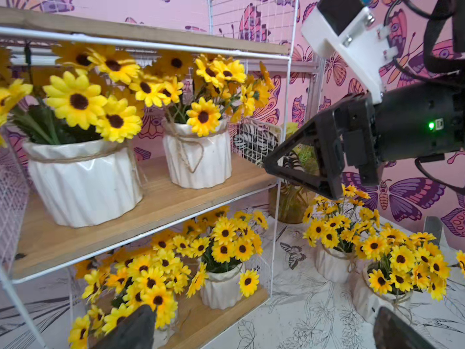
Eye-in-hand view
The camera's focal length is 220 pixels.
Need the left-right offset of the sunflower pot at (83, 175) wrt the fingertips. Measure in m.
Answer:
0.169 m to the left
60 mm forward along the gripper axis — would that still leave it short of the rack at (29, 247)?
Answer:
Yep
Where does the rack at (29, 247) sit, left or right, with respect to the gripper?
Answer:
Left
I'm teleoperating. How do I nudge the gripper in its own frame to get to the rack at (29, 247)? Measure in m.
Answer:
0.215 m to the left, 0.044 m down, 0.096 m forward
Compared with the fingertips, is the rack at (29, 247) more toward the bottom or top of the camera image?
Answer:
Top
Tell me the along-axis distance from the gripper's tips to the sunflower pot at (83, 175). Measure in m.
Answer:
~0.129 m
